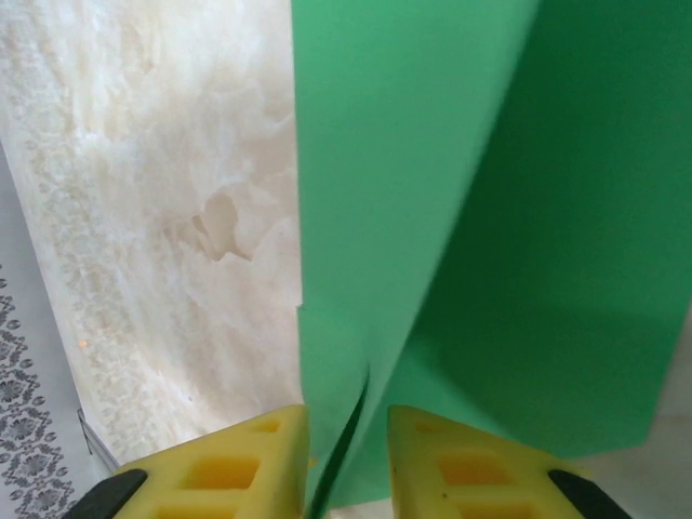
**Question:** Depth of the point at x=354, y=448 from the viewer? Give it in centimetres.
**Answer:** 13.4 cm

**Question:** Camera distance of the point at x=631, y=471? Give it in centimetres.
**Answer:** 7.9 cm

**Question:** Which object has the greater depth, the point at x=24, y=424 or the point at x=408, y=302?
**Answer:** the point at x=24, y=424

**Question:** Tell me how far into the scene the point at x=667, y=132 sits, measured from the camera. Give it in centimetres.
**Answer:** 6.3 cm

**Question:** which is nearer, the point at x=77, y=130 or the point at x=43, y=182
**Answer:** the point at x=77, y=130

